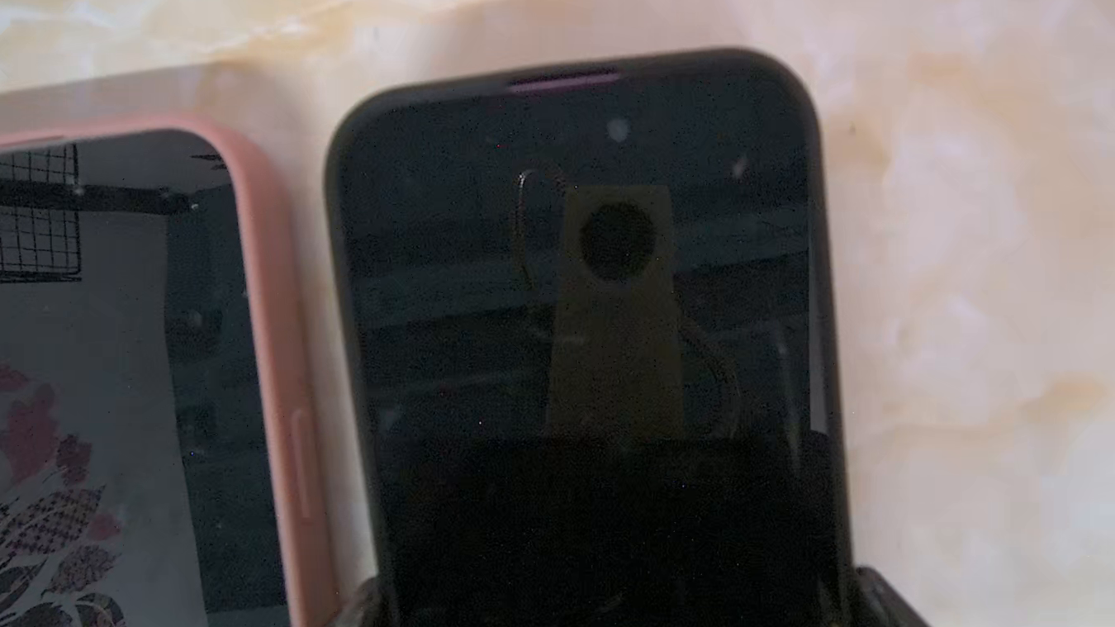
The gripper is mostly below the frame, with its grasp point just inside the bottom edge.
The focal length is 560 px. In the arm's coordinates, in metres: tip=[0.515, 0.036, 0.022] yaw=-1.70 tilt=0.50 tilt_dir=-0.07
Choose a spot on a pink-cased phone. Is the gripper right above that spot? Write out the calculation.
Pink-cased phone: at (68, 457)
Going straight down, the gripper lands at: (613, 603)
Error right in the image ≈ -0.090 m
Error up in the image ≈ 0.025 m
Image right, in the arm's axes = (cos(yaw), sin(yaw)) = (cos(-1.70), sin(-1.70)) = (-0.129, -0.992)
Image up, in the arm's axes = (-sin(yaw), cos(yaw)) = (0.992, -0.129)
Move = error right × image right + error up × image up = -0.090 × (-0.129, -0.992) + 0.025 × (0.992, -0.129) = (0.036, 0.086) m
New position = tip + move = (0.515, 0.036) + (0.036, 0.086) = (0.551, 0.122) m
Length of the move = √(0.036² + 0.086²) = 0.093 m
Lined up (within 0.02 m)? 0.093 ≥ 0.02, so no
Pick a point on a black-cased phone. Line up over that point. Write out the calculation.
Black-cased phone: at (591, 242)
Going straight down, the gripper lands at: (613, 603)
Error right in the image ≈ -0.003 m
Error up in the image ≈ 0.057 m
Image right, in the arm's axes = (cos(yaw), sin(yaw)) = (cos(-1.70), sin(-1.70)) = (-0.129, -0.992)
Image up, in the arm's axes = (-sin(yaw), cos(yaw)) = (0.992, -0.129)
Move = error right × image right + error up × image up = -0.003 × (-0.129, -0.992) + 0.057 × (0.992, -0.129) = (0.057, -0.004) m
New position = tip + move = (0.515, 0.036) + (0.057, -0.004) = (0.572, 0.032) m
Length of the move = √(0.057² + (-0.004)²) = 0.057 m
Already lined up (within 0.02 m)? 0.057 ≥ 0.02, so no
